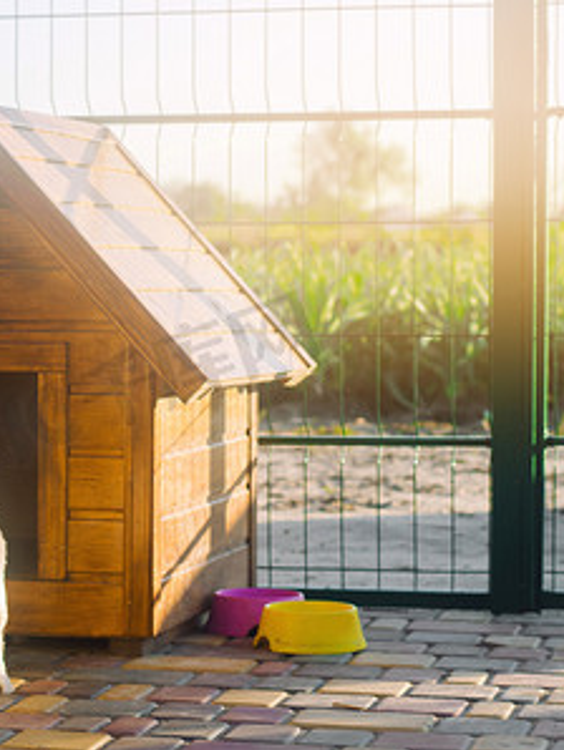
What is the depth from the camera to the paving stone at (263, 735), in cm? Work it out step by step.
Opposite edges: (229, 732), (300, 735)
Actual span parallel to the image plane ≈ 21.0 cm
Span in pixels = √((300 - 229)² + (735 - 732)²) = 71 px
Focal length ≈ 1680 px
Depth = focal length × actual span / span in pixels = 1680 × 21.0 / 71 = 496.9 cm
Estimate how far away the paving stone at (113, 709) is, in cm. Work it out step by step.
Opposite edges: (61, 707), (153, 709)
Actual span parallel to the image plane ≈ 29.0 cm
Span in pixels = √((153 - 61)² + (709 - 707)²) = 92 px
Depth = focal length × actual span / span in pixels = 1680 × 29.0 / 92 = 529.6 cm
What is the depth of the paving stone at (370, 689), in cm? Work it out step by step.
Opposite edges: (321, 687), (409, 689)
Actual span parallel to the image plane ≈ 29.1 cm
Span in pixels = √((409 - 321)² + (689 - 687)²) = 88 px
Depth = focal length × actual span / span in pixels = 1680 × 29.1 / 88 = 555.5 cm
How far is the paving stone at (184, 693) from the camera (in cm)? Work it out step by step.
Opposite edges: (150, 696), (217, 695)
Actual span parallel to the image plane ≈ 21.8 cm
Span in pixels = √((217 - 150)² + (696 - 695)²) = 67 px
Depth = focal length × actual span / span in pixels = 1680 × 21.8 / 67 = 546.6 cm
